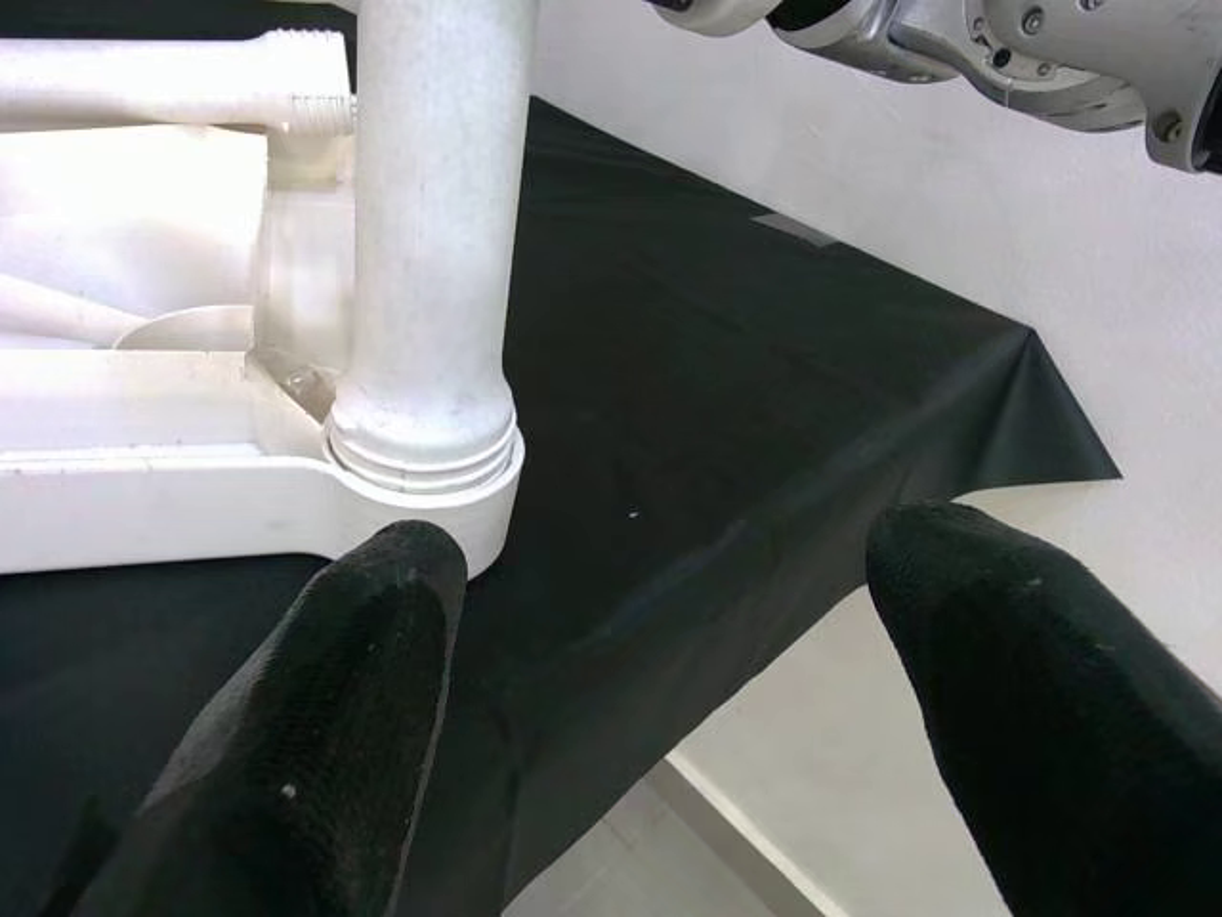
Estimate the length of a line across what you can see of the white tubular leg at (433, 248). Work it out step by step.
Actual size ≈ 4.5 cm
Endpoints: (358, 246), (510, 251)
Size in pixels = √((510 - 358)² + (251 - 246)²) = 152 px
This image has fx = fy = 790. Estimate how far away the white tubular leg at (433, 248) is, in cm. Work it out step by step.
Distance from the camera = focal length · actual size / size in pixels = 790 · 4.5 / 152 = 23.4 cm
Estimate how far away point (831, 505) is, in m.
0.395
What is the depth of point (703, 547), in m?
0.325
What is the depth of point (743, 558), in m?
0.342
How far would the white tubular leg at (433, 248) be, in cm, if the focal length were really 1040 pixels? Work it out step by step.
Distance from the camera = focal length · actual size / size in pixels = 1040 · 4.5 / 152 = 30.8 cm
